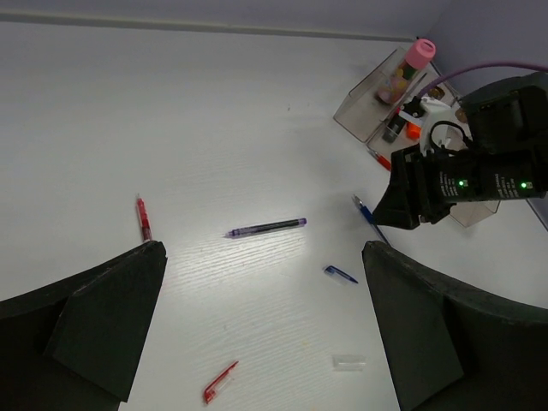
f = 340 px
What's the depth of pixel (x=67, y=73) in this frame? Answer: It's roughly 47.4 cm from the lens.
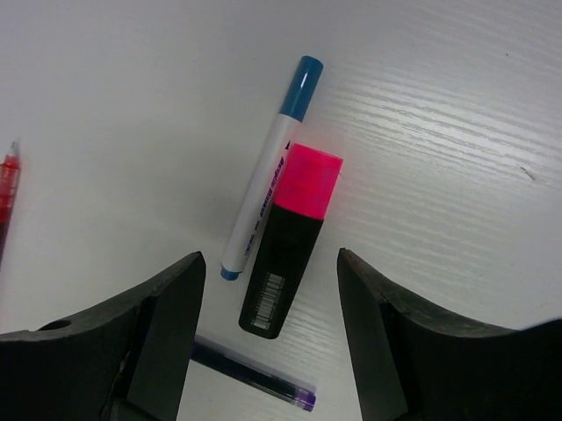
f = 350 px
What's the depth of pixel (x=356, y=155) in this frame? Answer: It's roughly 18.5 cm from the lens.
